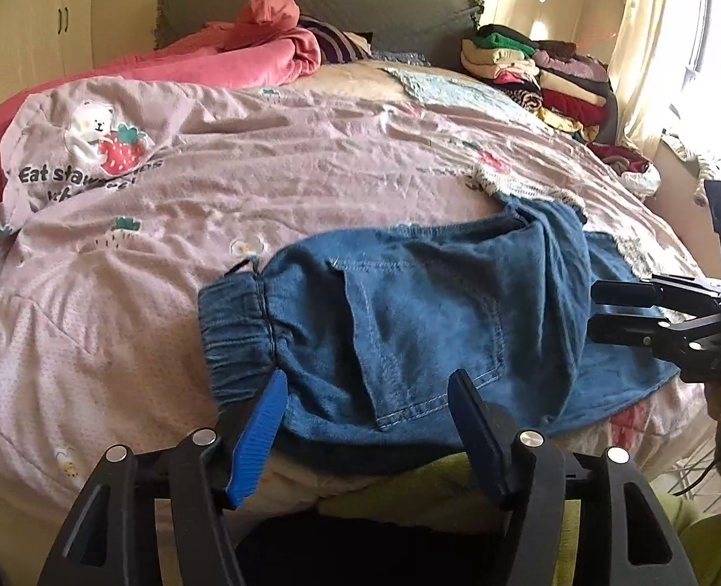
Give a pixel on a bed, and its distance along the optical axis in centimeters. It may not be in the frame, in which case answer "null".

x=266, y=202, 30.3 cm

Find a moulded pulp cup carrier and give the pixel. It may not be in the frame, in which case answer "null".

null

Please give distance of point x=352, y=199 from point x=315, y=211. [centimeters]

I get 4.5 cm.

